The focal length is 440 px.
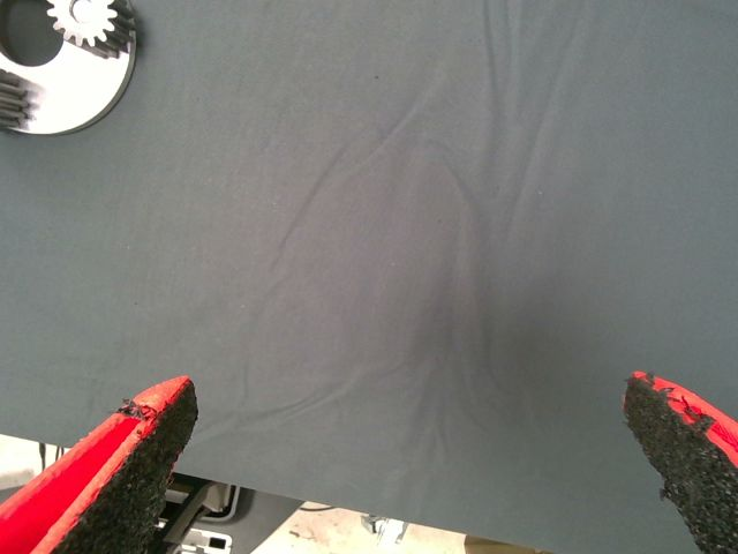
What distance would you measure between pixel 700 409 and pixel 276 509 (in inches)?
44.82

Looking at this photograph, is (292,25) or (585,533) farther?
(585,533)

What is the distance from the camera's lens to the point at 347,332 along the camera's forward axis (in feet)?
1.155

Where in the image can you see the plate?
(87,87)

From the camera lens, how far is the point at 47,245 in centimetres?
33.1

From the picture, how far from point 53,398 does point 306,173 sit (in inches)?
10.90

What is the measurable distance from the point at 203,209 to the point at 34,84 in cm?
13.9

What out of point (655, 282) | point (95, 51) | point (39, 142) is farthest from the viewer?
point (655, 282)

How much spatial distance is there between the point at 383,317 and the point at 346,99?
0.166 metres

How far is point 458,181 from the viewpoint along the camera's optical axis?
0.331 meters

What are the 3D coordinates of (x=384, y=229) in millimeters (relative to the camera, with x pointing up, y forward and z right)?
(31, 336, 6)

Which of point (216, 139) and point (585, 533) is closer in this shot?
point (216, 139)

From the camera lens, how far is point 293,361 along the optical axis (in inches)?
14.02

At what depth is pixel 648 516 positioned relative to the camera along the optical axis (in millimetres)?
390

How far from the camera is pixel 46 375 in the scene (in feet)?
1.157

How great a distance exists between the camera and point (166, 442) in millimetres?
83

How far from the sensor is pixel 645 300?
1.154 ft

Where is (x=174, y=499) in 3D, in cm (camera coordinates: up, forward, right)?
(-43.9, 84.2, -38.7)
